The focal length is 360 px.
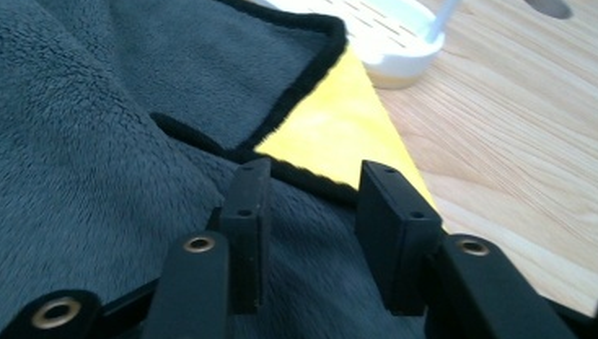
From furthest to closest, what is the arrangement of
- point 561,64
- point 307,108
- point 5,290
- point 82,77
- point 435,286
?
point 561,64
point 307,108
point 82,77
point 5,290
point 435,286

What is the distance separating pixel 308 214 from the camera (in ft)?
0.394

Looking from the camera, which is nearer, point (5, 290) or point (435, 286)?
point (435, 286)

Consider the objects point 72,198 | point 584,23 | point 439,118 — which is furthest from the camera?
point 584,23

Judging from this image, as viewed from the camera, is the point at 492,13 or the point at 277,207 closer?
the point at 277,207

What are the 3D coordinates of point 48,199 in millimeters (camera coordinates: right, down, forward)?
(-81, 10, 111)

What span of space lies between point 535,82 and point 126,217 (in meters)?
0.274

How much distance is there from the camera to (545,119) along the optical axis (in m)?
0.232

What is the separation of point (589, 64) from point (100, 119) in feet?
1.126

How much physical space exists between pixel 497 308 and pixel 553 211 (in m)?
0.169

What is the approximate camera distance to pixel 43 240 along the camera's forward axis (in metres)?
0.102

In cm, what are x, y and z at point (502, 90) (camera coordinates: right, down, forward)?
(13.5, -5.2, 24.0)

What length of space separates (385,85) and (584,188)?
0.125 metres

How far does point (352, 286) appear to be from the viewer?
4.40 inches

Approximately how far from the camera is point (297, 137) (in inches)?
6.45

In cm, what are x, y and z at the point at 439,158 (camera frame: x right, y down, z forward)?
(7.5, -0.6, 19.2)

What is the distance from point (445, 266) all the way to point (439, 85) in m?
0.187

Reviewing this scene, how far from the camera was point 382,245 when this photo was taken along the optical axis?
0.086 m

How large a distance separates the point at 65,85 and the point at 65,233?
6.1cm

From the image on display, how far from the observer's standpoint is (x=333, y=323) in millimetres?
101

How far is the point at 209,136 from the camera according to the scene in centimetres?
16.4

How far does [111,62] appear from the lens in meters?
0.174

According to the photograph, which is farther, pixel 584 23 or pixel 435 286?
pixel 584 23
